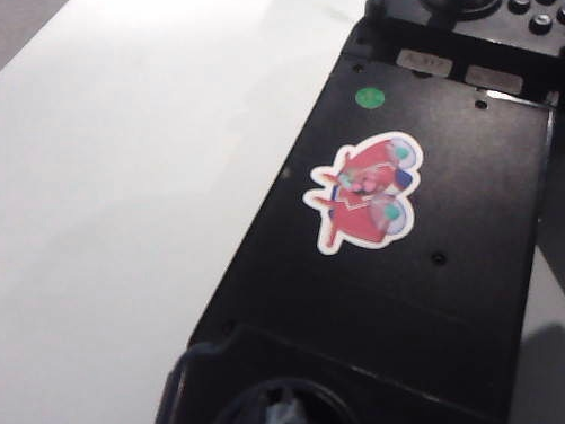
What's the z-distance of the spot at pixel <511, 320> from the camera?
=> Approximately 0.134 metres.
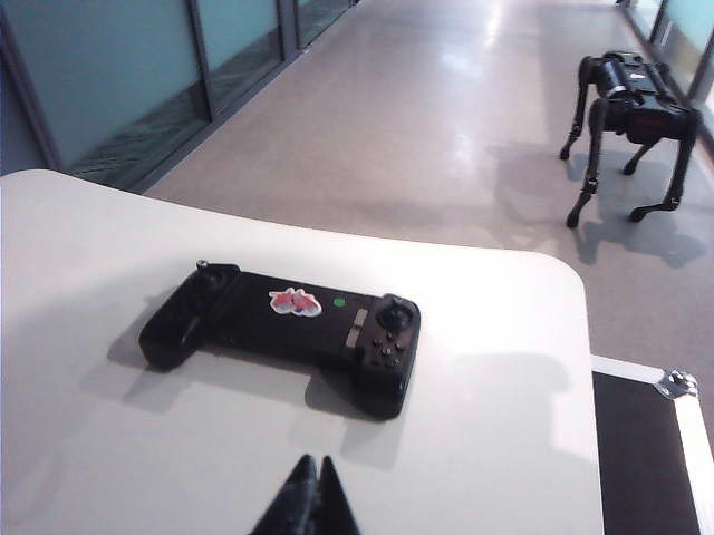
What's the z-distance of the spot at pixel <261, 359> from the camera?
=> Approximately 0.432 metres.
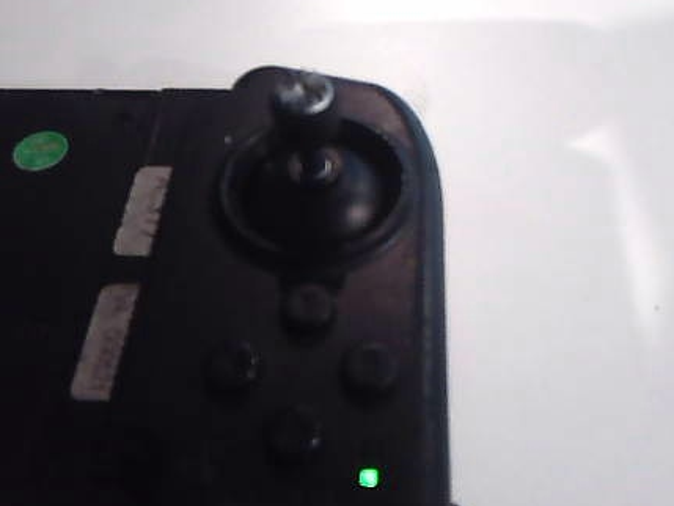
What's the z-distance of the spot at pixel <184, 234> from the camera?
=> Approximately 0.109 metres.
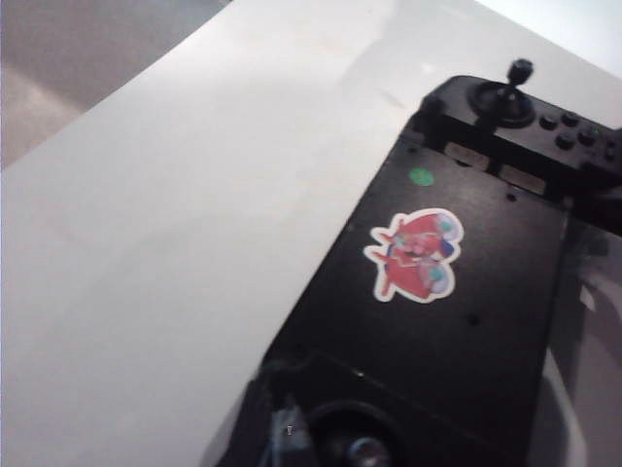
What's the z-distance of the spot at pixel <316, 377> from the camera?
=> Approximately 0.128 metres.
